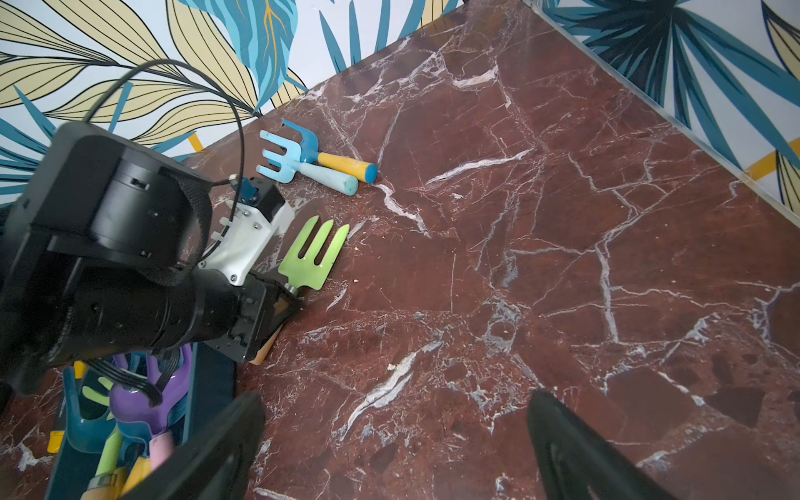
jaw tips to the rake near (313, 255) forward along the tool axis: 25.7 cm
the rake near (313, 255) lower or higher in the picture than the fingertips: higher
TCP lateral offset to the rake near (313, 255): left by 10.5 cm
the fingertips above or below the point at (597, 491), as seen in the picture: above
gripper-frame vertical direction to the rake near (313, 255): down
